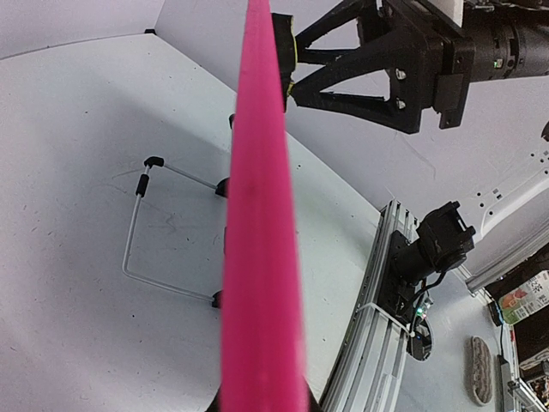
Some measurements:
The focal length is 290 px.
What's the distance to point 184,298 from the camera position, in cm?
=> 28 cm
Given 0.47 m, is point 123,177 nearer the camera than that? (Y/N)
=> Y
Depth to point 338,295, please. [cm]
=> 38 cm
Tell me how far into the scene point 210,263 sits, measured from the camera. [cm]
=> 32 cm
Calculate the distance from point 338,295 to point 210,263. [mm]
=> 183 mm
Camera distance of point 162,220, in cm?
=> 32 cm
